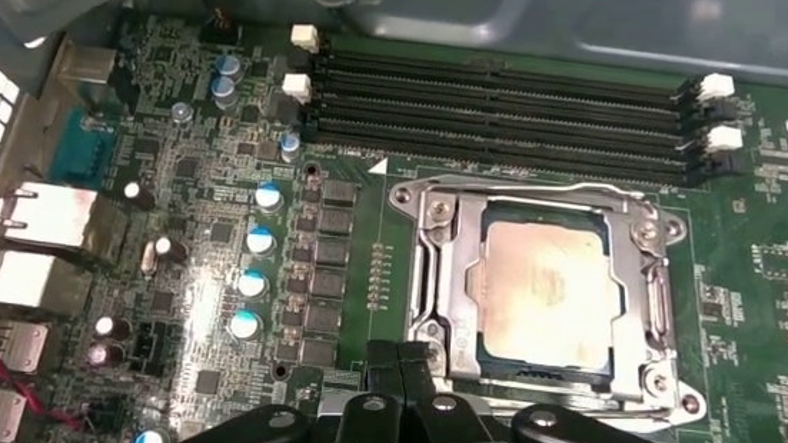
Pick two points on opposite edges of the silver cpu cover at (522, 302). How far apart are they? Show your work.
True span ≈ 8.2 cm
Edges: (411, 297), (671, 310)
Apparent span = √((671 − 411)² + (310 − 297)²) = 260 px
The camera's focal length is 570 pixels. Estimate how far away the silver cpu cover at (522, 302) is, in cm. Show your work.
Depth = focal length × true span / apparent span = 570 × 8.2 / 260 = 18.0 cm
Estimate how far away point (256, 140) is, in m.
0.201
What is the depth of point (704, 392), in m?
0.175
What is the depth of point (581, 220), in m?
0.189
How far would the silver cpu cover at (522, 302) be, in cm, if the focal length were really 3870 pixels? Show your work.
Depth = focal length × true span / apparent span = 3870 × 8.2 / 260 = 122.1 cm
